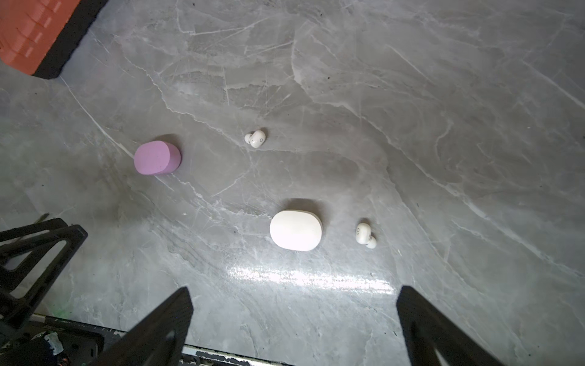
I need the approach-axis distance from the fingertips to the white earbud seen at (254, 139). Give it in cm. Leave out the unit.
18.7
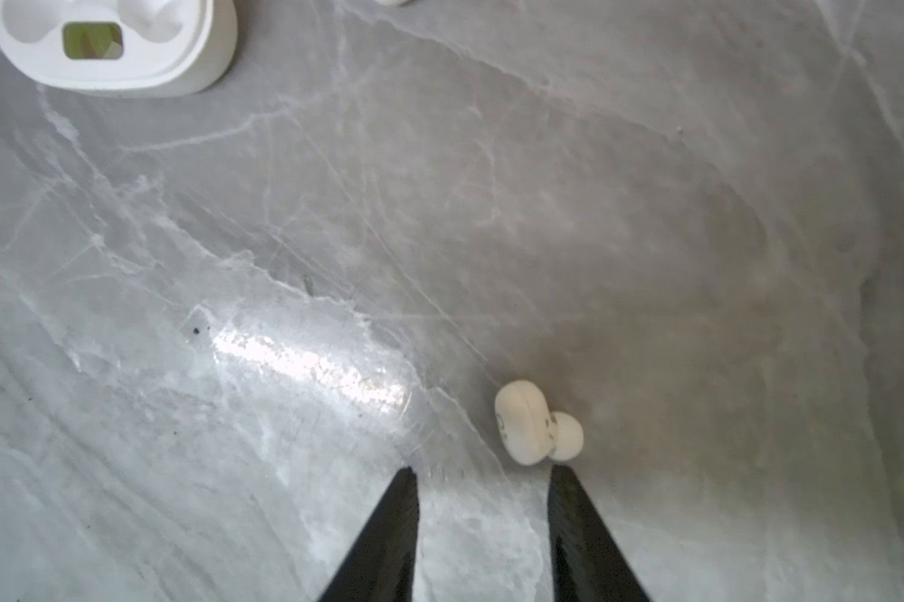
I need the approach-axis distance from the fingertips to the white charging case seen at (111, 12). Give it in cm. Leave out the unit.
5.4
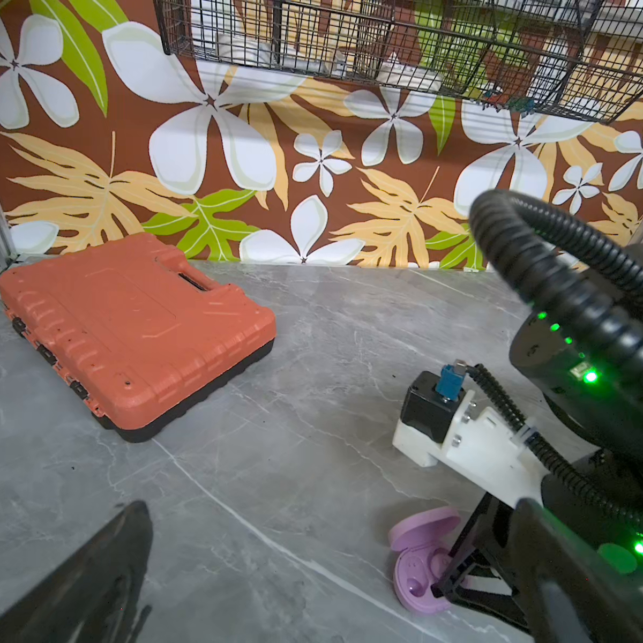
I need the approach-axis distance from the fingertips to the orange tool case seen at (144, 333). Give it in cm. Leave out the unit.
26.1
